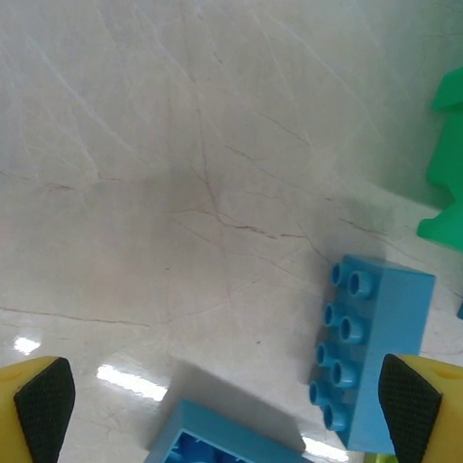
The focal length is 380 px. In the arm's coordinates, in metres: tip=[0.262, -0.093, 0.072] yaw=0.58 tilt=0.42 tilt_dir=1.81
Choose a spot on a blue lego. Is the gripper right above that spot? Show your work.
Blue lego: pixel (373, 352)
Spot straight below the gripper: (204, 313)
Offset right in the image: about 0.055 m
Offset up in the image: about -0.007 m
Image right, in the arm's axes = (cos(yaw), sin(yaw)) = (cos(0.58), sin(0.58)) = (0.836, 0.548)
Image up, in the arm's axes = (-sin(yaw), cos(yaw)) = (-0.548, 0.836)
Move = offset right * image right + offset up * image up = 0.055 * (0.836, 0.548) + (-0.007) * (-0.548, 0.836) = (0.050, 0.024) m
Goal = tip + move = (0.262, -0.093) + (0.050, 0.024) = (0.312, -0.069) m
Distance to move = sqrt(0.050^2 + 0.024^2) = 0.055 m
Lined up (within 0.02 m)? 0.055 >= 0.02, so no
